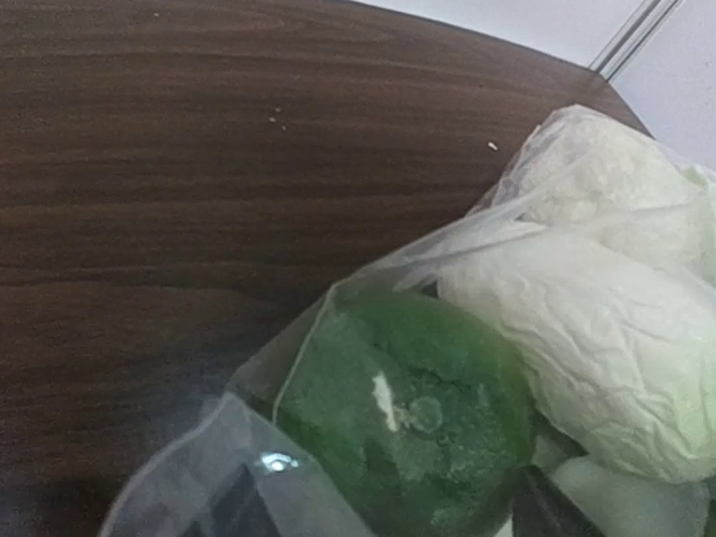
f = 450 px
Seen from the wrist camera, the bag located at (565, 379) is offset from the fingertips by 1.6 in to the right.
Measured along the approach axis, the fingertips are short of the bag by 0.6 in.
